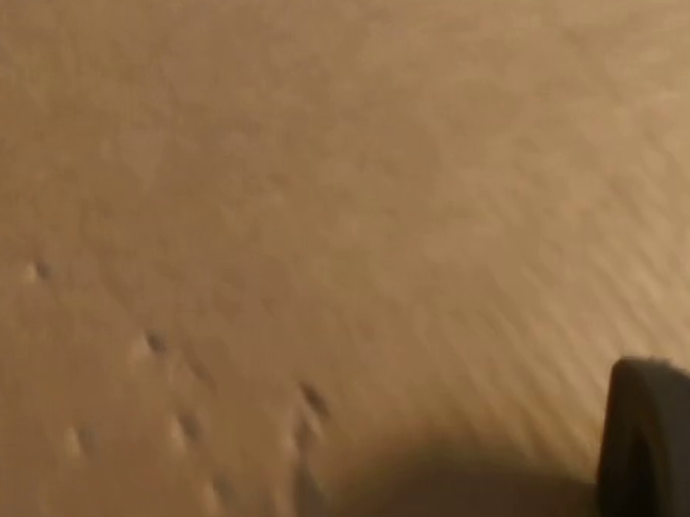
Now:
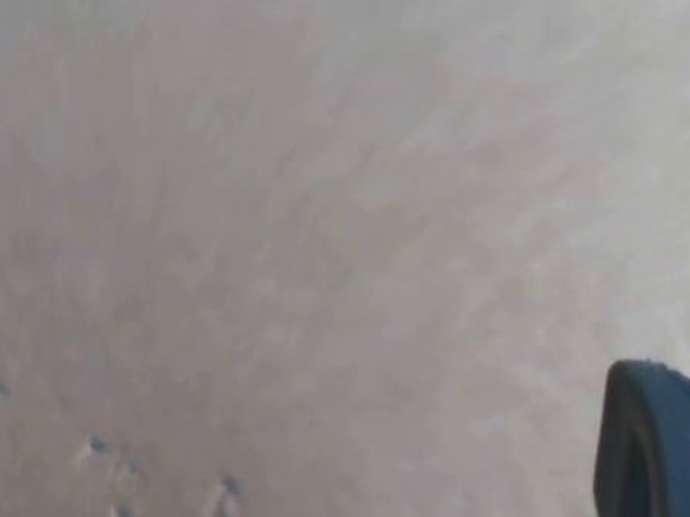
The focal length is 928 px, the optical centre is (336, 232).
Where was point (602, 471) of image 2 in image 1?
on the gripper
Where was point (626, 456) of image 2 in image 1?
on the gripper
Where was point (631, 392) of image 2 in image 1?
on the gripper
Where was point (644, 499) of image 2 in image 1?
on the gripper
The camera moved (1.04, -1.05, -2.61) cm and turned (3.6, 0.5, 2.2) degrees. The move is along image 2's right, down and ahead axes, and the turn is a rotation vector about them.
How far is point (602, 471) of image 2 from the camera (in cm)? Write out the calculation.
Same point in image 1: it moves with the camera, so can't triangulate
Depth ~ 11.8 cm
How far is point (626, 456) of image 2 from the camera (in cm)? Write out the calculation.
Same point in image 1: it moves with the camera, so can't triangulate
Depth ~ 10.5 cm
